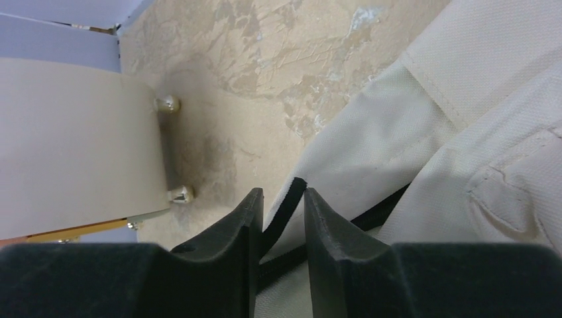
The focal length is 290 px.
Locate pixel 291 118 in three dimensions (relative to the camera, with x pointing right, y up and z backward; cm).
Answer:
(0.4, 3.9, -24.9)

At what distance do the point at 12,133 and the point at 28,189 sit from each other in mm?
52

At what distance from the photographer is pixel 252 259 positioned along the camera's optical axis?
0.326 feet

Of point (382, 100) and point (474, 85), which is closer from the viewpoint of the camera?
point (474, 85)

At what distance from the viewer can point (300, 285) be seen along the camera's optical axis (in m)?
0.135

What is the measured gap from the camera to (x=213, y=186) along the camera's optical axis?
358 mm

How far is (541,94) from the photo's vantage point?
9.7cm

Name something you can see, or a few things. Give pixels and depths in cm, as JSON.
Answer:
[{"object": "bag", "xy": [431, 112], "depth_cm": 13.5}]

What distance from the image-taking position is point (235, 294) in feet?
0.225

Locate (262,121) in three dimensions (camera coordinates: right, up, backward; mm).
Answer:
(-23, 41, -277)

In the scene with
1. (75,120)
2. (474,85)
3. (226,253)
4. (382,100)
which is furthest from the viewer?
(75,120)

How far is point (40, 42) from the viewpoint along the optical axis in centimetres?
56.6

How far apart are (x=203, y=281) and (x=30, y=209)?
29.8 centimetres

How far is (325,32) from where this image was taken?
0.702ft

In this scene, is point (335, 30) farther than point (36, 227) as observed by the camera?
No

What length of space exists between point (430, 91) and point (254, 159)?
191 millimetres

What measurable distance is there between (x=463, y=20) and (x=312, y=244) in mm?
112

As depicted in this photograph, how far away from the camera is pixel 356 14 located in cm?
19.4
